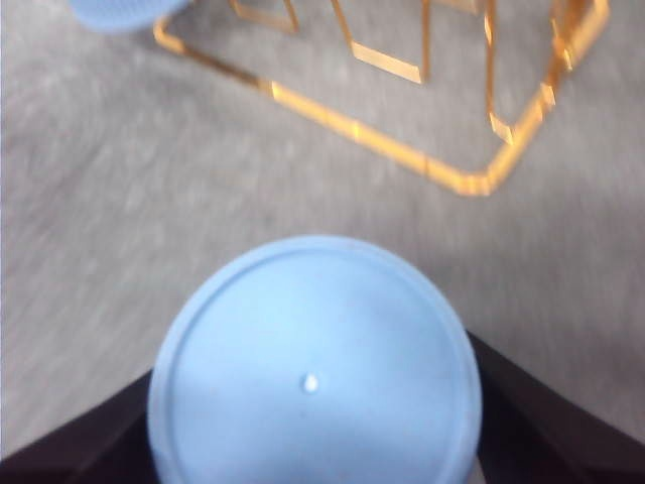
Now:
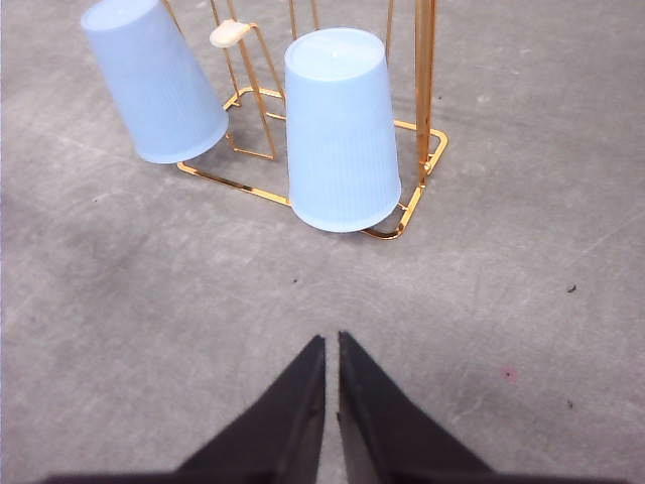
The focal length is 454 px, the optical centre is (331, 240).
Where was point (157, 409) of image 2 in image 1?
hidden
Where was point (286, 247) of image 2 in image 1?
[297, 187]
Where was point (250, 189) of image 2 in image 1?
[255, 81]
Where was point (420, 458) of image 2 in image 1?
on the gripper
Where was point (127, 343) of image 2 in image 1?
[53, 316]
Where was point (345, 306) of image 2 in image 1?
hidden
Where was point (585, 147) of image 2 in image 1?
out of view
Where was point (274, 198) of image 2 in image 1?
[288, 98]
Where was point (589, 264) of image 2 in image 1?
out of view
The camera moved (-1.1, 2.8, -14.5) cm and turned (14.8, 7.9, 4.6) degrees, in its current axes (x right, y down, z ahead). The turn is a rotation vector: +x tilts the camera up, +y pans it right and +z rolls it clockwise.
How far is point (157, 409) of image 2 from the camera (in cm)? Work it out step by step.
Same point in image 1: hidden, so can't triangulate
Estimated depth ≈ 29.8 cm
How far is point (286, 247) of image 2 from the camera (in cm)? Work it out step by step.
Same point in image 1: (297, 187)
Lens distortion: small
Without the rotation = (297, 187) rotated by (-14.8, -7.9, -4.6) degrees = (233, 311)
Disparity in y = 311 - 247 = 64 px
Pixels from centre = 311 - 240 = 71 px
Depth = (focal length · move down - pixels from centre · move ahead) / disparity = (454 · 2.8 - 71 · (-14.5)) / 64 = (1271.2 - (-1029.5)) / 64 = 2300.7 / 64 = 35.9 cm
